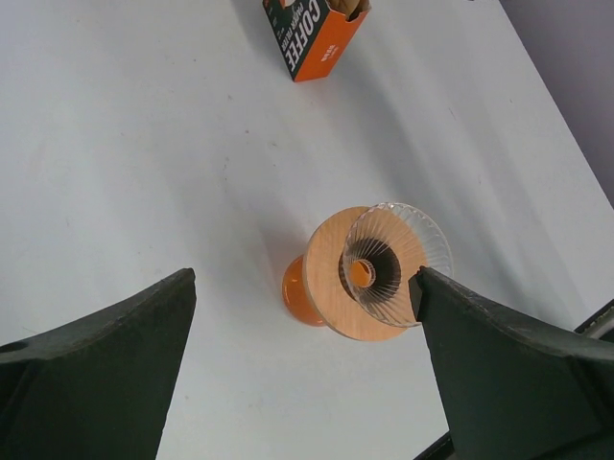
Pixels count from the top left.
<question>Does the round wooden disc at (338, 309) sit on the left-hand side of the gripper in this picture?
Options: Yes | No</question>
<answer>No</answer>
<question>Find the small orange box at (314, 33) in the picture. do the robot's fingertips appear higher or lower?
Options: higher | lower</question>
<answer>lower</answer>
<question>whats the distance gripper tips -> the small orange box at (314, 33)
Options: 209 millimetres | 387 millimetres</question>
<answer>387 millimetres</answer>
